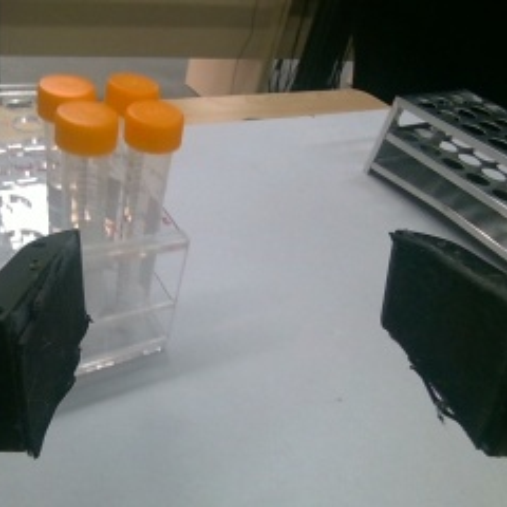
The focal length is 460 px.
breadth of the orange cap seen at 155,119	2 cm
